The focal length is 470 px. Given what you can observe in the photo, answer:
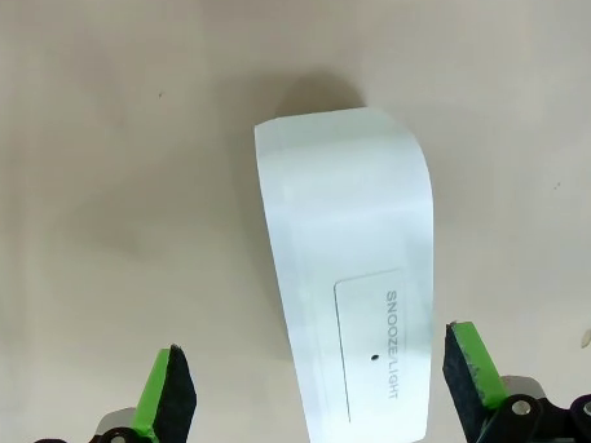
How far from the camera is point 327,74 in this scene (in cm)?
17.5

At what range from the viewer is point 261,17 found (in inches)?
6.46

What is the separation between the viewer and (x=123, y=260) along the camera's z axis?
207mm

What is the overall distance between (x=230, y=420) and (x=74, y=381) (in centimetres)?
9.5

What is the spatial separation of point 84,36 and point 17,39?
3.1 cm

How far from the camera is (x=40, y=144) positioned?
0.179 meters

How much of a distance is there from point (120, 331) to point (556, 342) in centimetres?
25.5

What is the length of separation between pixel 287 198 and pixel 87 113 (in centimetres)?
10.5

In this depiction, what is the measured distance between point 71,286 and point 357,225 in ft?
0.511

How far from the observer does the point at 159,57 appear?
0.550 feet

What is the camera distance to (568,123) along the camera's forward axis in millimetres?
190

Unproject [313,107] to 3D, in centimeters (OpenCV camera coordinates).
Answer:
(0.7, -4.5, 18.1)

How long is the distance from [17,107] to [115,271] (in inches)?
3.47

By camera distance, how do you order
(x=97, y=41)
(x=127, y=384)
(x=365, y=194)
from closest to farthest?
(x=365, y=194) → (x=97, y=41) → (x=127, y=384)

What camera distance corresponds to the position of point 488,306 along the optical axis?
234 mm

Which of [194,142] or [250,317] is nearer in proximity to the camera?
[194,142]

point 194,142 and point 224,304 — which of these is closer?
point 194,142

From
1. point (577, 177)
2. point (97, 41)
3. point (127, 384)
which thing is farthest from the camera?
point (127, 384)

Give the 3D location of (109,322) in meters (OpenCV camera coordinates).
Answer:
(-0.095, 0.052, 0.222)

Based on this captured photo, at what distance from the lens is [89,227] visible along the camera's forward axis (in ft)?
0.649

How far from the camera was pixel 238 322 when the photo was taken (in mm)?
226

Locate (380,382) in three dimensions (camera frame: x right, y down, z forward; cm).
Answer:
(3.0, 5.7, 15.5)

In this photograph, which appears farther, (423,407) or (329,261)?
(423,407)
